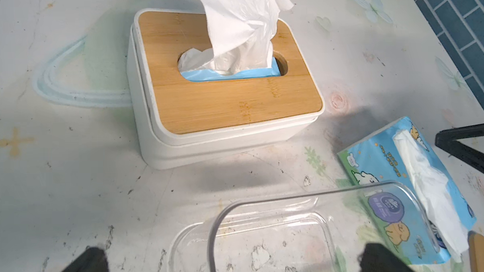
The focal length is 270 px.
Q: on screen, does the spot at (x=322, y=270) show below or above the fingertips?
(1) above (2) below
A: 2
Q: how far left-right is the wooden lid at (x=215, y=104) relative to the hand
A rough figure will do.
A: 16 millimetres left
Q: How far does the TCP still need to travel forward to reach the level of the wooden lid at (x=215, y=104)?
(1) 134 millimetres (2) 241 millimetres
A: 1
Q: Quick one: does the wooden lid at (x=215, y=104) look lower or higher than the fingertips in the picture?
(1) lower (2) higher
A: 2
